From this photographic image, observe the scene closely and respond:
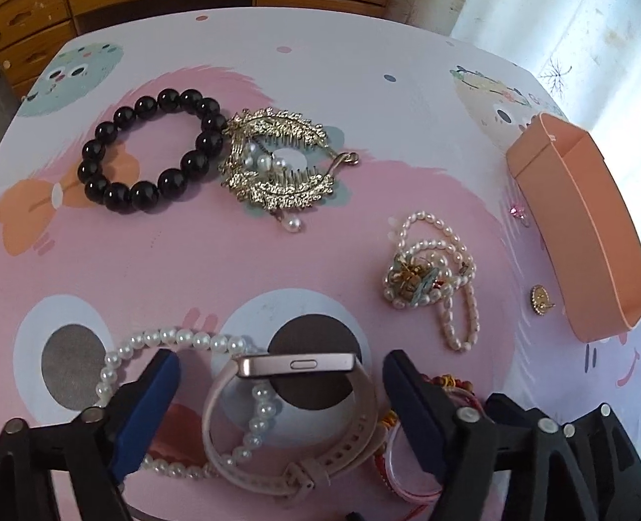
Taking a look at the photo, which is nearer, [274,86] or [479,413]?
[479,413]

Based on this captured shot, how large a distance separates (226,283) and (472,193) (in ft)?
0.541

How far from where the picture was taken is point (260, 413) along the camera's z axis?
112 mm

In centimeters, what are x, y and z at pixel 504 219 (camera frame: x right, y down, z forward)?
(12.9, -2.8, 18.5)

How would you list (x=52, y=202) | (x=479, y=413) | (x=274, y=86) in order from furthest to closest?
(x=274, y=86)
(x=52, y=202)
(x=479, y=413)

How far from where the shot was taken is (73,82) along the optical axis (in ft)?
0.548

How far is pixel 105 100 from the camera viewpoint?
163 mm

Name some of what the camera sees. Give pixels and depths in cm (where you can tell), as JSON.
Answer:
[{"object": "tiny pink gem", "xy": [517, 210], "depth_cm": 19.2}, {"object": "pink-strapped watch", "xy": [290, 416], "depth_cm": 11.6}, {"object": "gold hair comb", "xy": [280, 162], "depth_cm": 15.7}, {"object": "tangled pearl necklace", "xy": [435, 271]}, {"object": "black bead bracelet", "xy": [151, 152]}, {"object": "orange tray", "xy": [589, 232]}]

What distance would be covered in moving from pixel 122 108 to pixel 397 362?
0.673 ft

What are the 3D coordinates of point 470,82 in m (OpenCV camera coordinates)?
(0.166, -0.187, 0.259)

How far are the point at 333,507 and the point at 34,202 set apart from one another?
0.236 metres

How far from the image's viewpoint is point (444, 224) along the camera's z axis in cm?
16.7

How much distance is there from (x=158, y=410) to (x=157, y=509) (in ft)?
0.202

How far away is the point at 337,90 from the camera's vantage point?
20.0 cm

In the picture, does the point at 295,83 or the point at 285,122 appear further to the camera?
the point at 295,83

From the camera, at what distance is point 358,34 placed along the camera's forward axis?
251mm

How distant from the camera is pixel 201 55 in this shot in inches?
7.71

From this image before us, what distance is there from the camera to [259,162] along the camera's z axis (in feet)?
0.513
